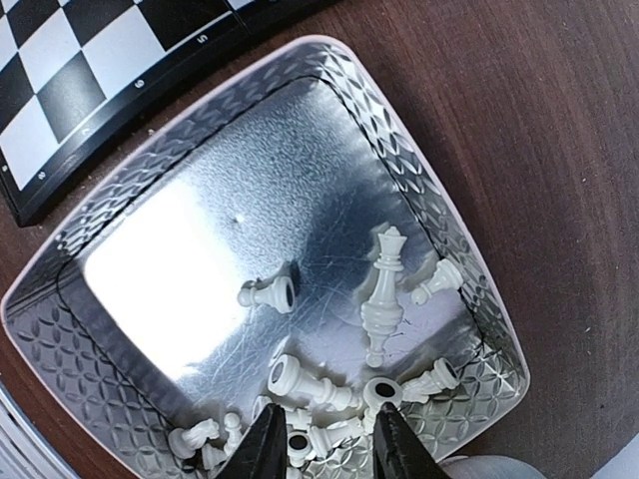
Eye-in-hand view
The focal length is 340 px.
Operator: If I'm looking through this camera, how far away is the spot at pixel (360, 42), in millimeters? Use a full sentence.
Robot: Looking through the camera, the spot at pixel (360, 42) is about 137 mm away.
Operator: Give me the direct distance from the spot at pixel (173, 409) to the spot at pixel (305, 347). [millimeters] Use a full sentence.
Robot: The distance separating the spot at pixel (173, 409) and the spot at pixel (305, 347) is roughly 83 mm.
Operator: Compared with the spot at pixel (582, 315), is the spot at pixel (513, 135) farther from the camera? Return a boolean.
Robot: false
Operator: What's the range from the camera to the spot at pixel (305, 347), in millimeters? Use a full sentence.
Robot: From where the picture was taken, the spot at pixel (305, 347) is about 157 mm away.
Operator: How far away from the viewer does the spot at pixel (237, 181) sit, in millimeters? Use a full sentence.
Robot: Seen from the camera, the spot at pixel (237, 181) lies at a depth of 140 mm.
